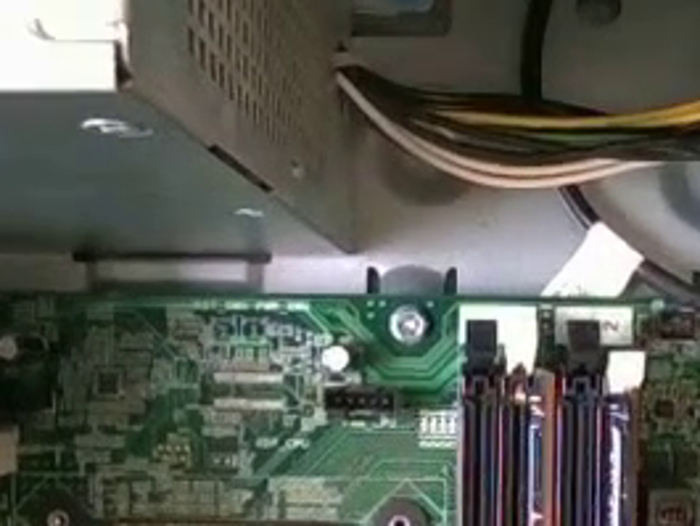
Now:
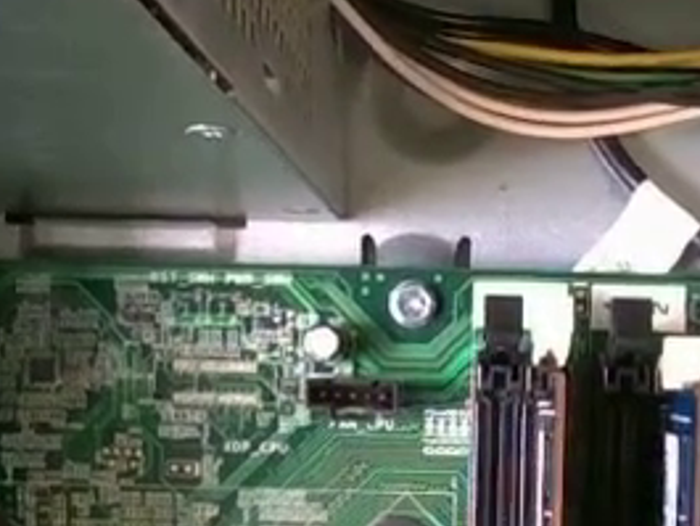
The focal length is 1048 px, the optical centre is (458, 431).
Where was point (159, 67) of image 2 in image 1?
[226, 185]
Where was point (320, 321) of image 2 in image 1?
[334, 340]
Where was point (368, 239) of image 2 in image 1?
[372, 271]
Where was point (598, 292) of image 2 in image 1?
[560, 313]
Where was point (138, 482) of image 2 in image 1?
[187, 472]
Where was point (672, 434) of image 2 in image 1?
[616, 429]
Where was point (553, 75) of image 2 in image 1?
[521, 138]
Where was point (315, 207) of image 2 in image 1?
[328, 248]
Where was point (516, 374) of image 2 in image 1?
[492, 382]
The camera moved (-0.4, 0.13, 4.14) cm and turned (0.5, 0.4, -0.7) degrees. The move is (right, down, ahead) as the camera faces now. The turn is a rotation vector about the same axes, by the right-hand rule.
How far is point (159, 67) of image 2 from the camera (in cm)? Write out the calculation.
Match in image 1: (226, 185)
Lens distortion: small
Corrected for the turn = (226, 185) rotated by (-0.5, -0.4, 0.7) degrees = (222, 191)
Shift in y = 191 − 67 = 124 px
Pixels from centre = 191 − 431 = -240 px
Depth = (focal length × move down − pixels from centre × move ahead) / shift = (1048 × 0.13 − (-240) × 4.14) / 124 = (136.24 − (-993.6)) / 124 = 1129.84 / 124 = 9.1 cm
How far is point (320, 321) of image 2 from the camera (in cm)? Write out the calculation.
Match in image 1: (334, 340)
Lens distortion: small
Corrected for the turn = (334, 340) rotated by (-0.5, -0.4, 0.7) degrees = (328, 348)
Shift in y = 348 − 321 = 27 px
Pixels from centre = 348 − 431 = -83 px
Depth = (focal length × move down − pixels from centre × move ahead) / shift = (1048 × 0.13 − (-83) × 4.14) / 27 = (136.24 − (-343.62)) / 27 = 479.86 / 27 = 17.8 cm
